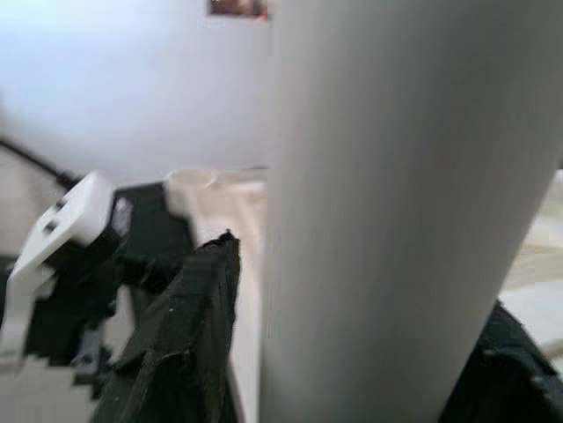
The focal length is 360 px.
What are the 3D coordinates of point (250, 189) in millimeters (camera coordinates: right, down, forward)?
(-39, -27, 446)

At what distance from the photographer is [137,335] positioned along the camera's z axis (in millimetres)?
63

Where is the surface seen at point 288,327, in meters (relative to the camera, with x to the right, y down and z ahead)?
(0.001, 0.020, 0.060)

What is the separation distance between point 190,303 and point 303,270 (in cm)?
2.5

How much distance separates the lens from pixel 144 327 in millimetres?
64

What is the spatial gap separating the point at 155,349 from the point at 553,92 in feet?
0.23

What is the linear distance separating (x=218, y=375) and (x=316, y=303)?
0.102ft

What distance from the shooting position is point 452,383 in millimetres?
61

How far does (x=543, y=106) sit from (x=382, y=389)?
48 millimetres

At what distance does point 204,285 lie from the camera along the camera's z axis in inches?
2.85

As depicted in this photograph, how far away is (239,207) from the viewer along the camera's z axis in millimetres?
406

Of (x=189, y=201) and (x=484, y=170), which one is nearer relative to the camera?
(x=484, y=170)

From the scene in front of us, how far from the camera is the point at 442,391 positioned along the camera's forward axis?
6.1 centimetres

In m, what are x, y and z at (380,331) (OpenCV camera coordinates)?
(0.015, 0.019, 0.054)

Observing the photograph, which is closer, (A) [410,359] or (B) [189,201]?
(A) [410,359]

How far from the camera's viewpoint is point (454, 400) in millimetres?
62

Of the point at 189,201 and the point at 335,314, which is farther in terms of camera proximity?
the point at 189,201

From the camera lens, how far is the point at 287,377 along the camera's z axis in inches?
2.52

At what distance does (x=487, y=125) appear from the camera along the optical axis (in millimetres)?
45

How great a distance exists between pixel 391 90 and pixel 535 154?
22mm
